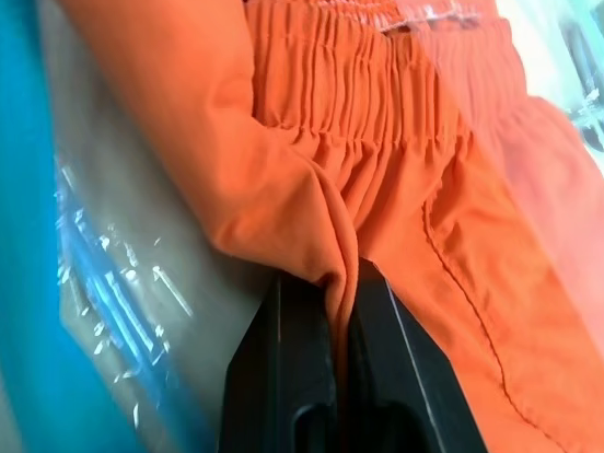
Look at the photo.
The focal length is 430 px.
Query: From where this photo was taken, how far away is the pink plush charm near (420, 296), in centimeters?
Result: This photo doesn't show any pink plush charm.
Query: Give a pixel on the orange cloth, and its distance along the optical axis in centimeters.
Result: (390, 132), 11.1cm
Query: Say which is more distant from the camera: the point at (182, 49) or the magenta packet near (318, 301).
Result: I can't answer that: there isn't a magenta packet in the photo.
